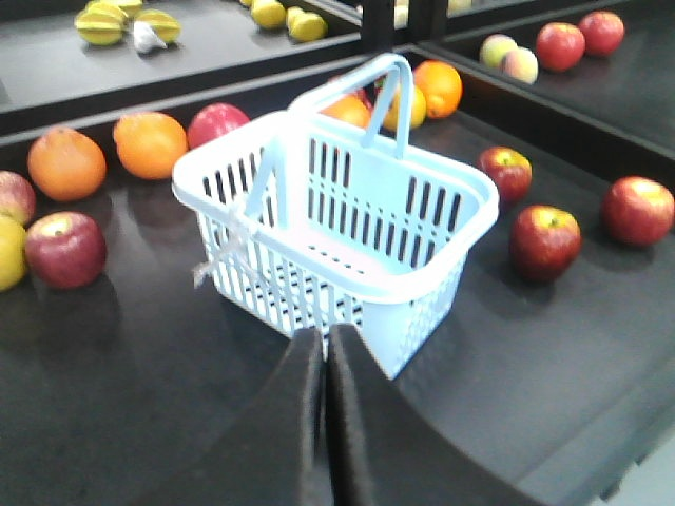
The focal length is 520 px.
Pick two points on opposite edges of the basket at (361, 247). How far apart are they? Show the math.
Actual span ≈ 29.2 cm
Opposite edges: (268, 114), (425, 338)
Apparent span = √((425 - 268)² + (338 - 114)²) = 274 px
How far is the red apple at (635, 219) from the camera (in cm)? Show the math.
Actual span ≈ 8.2 cm
Opposite edges: (627, 244), (649, 179)
Apparent span = √((649 - 627)² + (244 - 179)²) = 69 px
Distance from the camera = focal length · actual span / apparent span = 520 · 8.2 / 69 = 61.8 cm
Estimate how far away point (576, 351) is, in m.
0.52
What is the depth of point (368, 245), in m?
0.61
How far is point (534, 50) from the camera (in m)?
1.19
